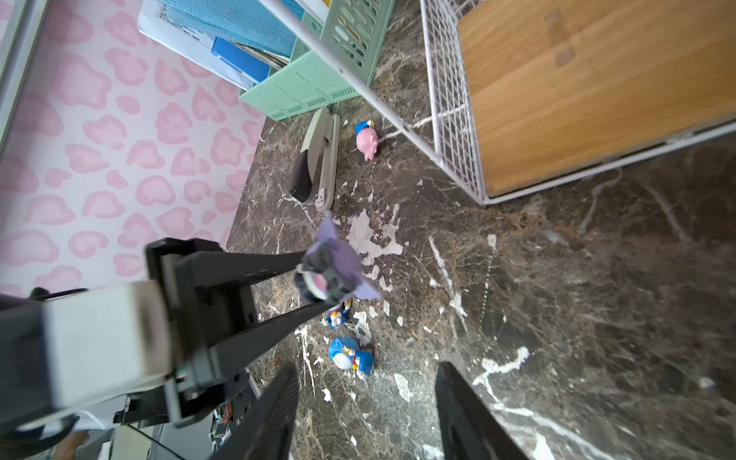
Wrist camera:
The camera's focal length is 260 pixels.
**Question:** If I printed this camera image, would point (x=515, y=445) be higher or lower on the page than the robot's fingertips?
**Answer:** lower

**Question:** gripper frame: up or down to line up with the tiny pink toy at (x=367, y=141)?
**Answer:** up

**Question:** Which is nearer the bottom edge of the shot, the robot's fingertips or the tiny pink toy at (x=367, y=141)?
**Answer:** the robot's fingertips

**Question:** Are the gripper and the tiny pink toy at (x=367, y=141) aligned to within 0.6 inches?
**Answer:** no

